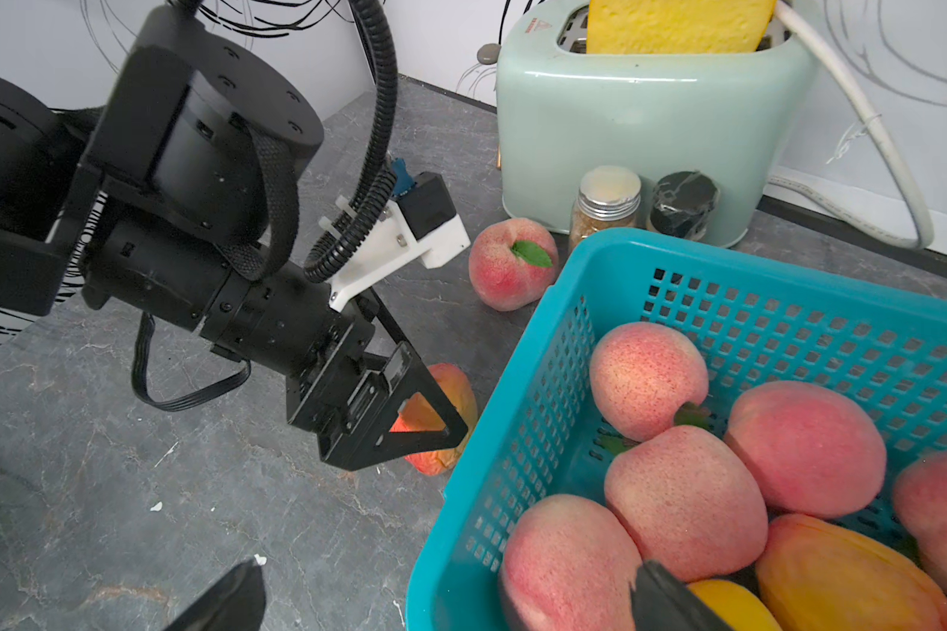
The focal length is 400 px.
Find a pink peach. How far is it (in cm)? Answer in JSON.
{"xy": [513, 270], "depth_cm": 33.3}
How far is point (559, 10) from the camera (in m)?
0.341
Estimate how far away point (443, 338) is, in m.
0.385
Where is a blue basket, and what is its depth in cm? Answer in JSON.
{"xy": [538, 390], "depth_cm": 24.4}
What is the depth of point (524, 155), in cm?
36.2
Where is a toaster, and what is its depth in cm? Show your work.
Location: (650, 122)
Opposite edges: (495, 95), (779, 155)
Size in pixels = √((779 - 495)² + (155 - 95)²) = 290 px
True size ≈ 21.6 cm
Depth = focal length · true size / size in pixels = 400 · 21.6 / 290 = 29.8 cm
